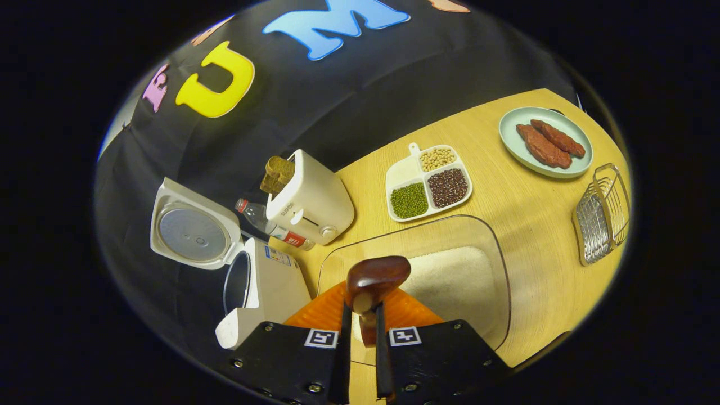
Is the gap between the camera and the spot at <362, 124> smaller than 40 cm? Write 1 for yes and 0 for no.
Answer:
0
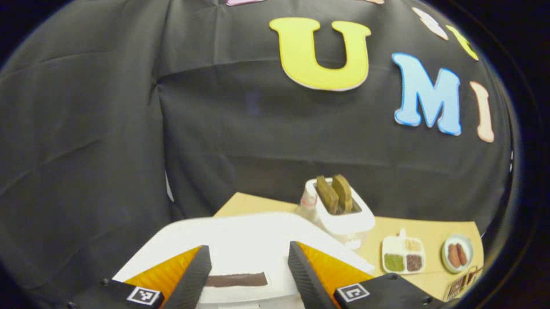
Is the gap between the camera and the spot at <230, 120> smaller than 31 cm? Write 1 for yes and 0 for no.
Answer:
0
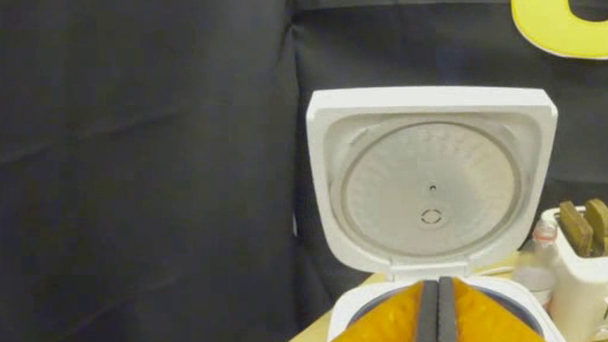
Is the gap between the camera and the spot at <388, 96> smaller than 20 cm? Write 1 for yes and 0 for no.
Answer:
0
